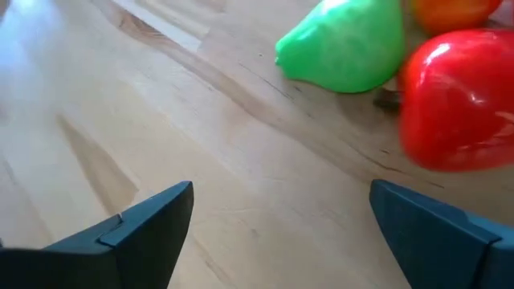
Looking at the wrist camera feed, what's the up/down separation between the red fruit near <458, 108> and the gripper's pointing line? Reply in plain English. Moving 3.7 cm up aligns it.
Determine if the red fruit near <458, 108> is positioned left of the end effector. no
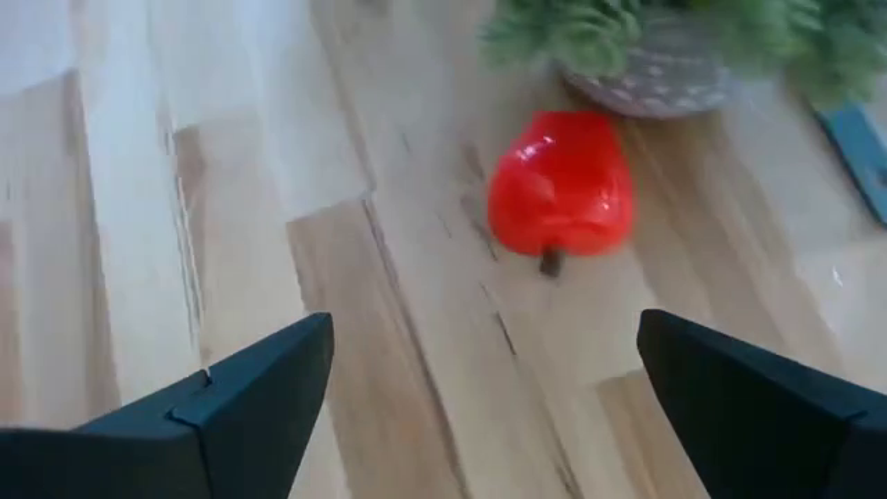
Looking at the wrist camera feed, what's the up/down separation between the red fruit and the gripper's pointing line? Reply in plain English. Moving 1.5 cm up aligns it.
Determine if the red fruit is positioned left of the end effector. no
